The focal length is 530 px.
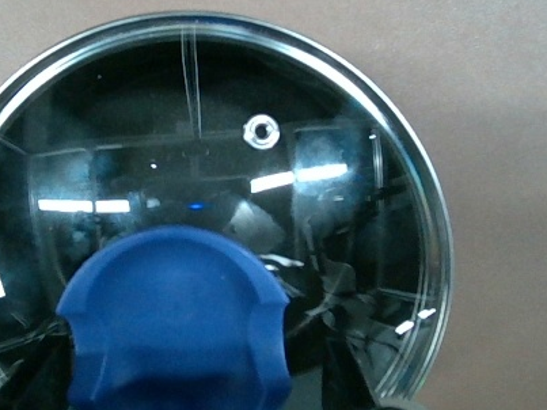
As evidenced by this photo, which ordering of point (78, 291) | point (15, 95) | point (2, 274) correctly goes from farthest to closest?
point (2, 274) > point (15, 95) > point (78, 291)

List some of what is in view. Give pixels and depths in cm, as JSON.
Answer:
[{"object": "blue knob", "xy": [178, 336], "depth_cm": 13.2}]

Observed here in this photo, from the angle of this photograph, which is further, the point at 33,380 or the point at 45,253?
the point at 45,253

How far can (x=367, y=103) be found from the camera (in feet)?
0.545

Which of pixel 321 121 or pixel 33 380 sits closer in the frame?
pixel 33 380

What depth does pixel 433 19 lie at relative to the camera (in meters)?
0.247

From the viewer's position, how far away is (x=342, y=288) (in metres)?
0.183

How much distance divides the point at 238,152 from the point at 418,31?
13.2cm

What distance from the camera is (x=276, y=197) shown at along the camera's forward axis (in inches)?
6.68

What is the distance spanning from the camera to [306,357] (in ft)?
0.619

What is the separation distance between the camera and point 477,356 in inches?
11.21

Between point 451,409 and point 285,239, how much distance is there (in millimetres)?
175

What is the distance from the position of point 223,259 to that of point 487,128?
0.183 metres

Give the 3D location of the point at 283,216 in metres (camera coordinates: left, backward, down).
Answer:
(-0.003, -0.172, 0.004)

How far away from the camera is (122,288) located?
12.8cm

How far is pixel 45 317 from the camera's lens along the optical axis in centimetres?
18.5

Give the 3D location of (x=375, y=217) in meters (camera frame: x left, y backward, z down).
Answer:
(-0.033, -0.178, 0.004)

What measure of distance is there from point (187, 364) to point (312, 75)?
94mm
